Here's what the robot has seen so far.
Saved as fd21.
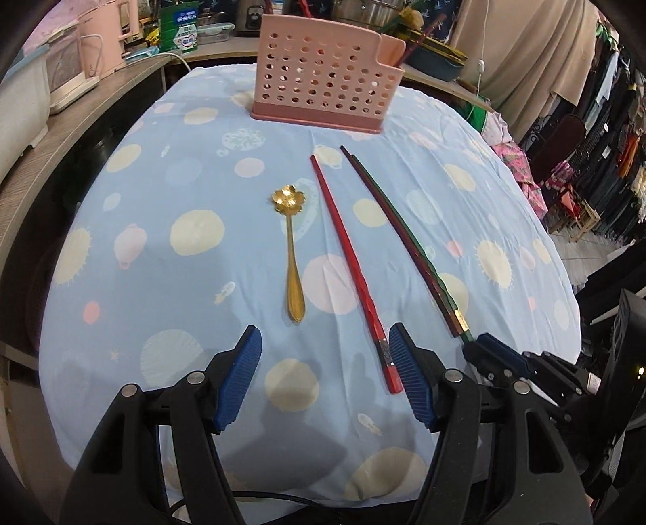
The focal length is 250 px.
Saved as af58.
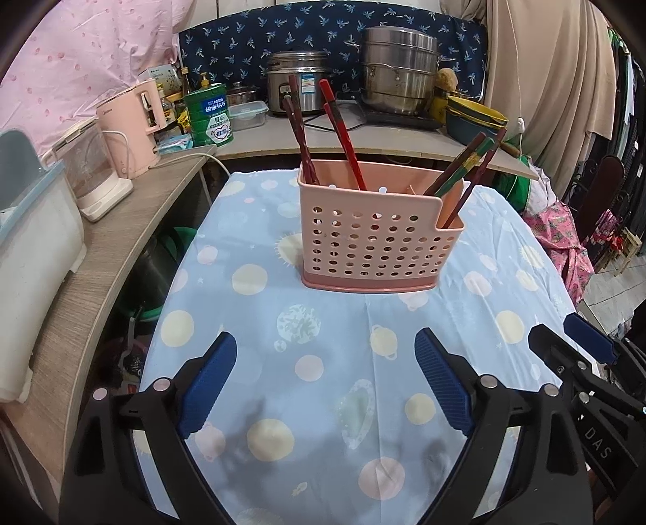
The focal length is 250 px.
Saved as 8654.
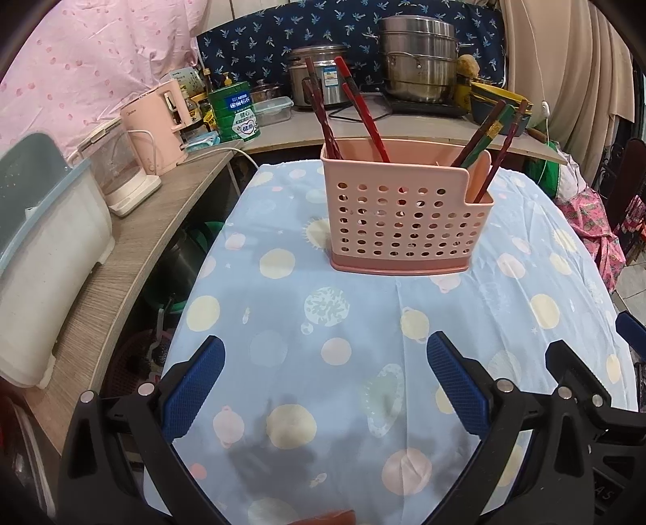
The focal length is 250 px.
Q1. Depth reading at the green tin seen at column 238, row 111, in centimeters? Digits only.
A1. 58

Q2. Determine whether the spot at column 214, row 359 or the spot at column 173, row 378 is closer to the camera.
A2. spot at column 173, row 378

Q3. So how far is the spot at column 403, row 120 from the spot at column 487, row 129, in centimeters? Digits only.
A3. 59

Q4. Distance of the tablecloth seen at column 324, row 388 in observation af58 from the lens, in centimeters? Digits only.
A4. 23

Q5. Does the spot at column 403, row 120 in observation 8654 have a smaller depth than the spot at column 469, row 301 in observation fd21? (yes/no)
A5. no

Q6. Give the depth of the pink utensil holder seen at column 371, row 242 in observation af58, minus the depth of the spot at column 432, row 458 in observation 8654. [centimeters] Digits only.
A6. 10

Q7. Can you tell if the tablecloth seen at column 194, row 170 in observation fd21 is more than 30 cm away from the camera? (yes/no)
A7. no

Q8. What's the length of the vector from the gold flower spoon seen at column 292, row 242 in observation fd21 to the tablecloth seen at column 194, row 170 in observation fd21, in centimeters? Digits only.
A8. 13

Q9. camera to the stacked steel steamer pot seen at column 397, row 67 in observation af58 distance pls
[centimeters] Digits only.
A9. 57

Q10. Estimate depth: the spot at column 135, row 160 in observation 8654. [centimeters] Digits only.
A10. 47

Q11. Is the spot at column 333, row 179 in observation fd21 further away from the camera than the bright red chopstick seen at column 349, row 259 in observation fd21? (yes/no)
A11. yes

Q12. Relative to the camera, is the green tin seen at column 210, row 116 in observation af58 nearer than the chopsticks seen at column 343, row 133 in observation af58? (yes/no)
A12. no

